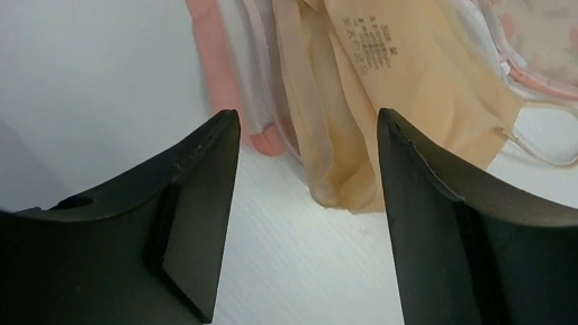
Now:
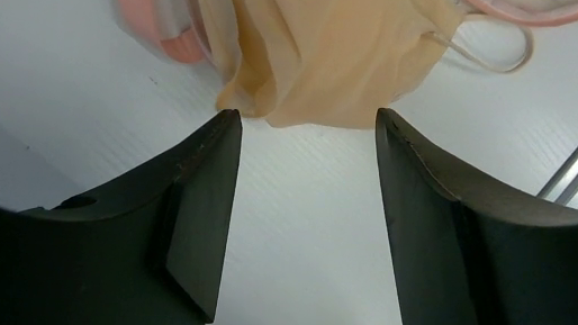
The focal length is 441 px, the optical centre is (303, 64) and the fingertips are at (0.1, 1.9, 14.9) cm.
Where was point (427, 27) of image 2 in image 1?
[493, 123]
